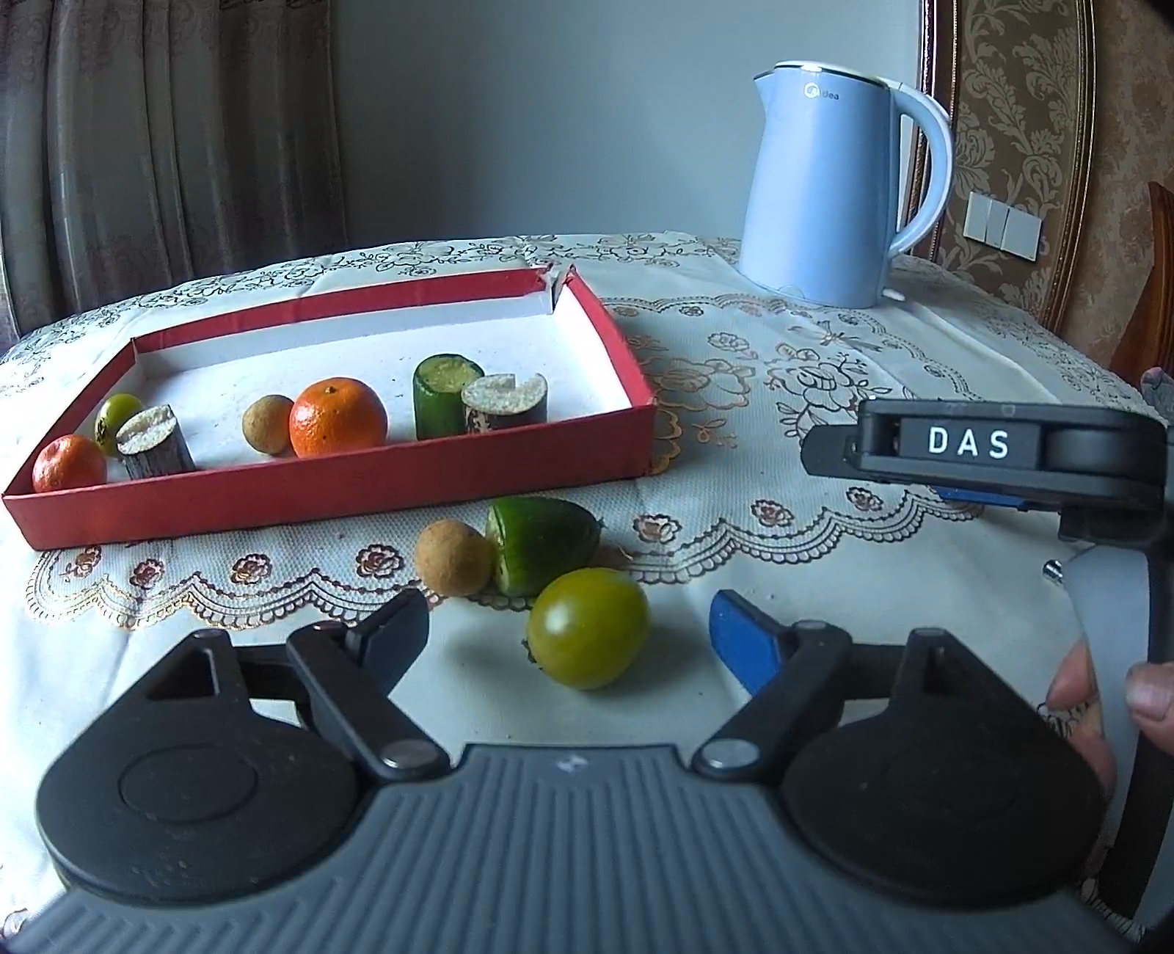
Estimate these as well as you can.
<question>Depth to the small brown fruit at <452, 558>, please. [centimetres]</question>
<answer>Around 16.4 cm.</answer>
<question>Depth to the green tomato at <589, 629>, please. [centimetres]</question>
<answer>Around 13.6 cm.</answer>
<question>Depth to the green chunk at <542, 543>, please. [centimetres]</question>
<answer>Around 16.9 cm.</answer>
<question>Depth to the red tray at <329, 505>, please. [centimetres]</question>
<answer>Around 19.5 cm.</answer>
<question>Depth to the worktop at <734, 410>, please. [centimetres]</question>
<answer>Around 27.9 cm.</answer>
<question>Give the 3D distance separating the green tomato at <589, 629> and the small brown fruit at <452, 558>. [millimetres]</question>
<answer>Around 51 mm.</answer>
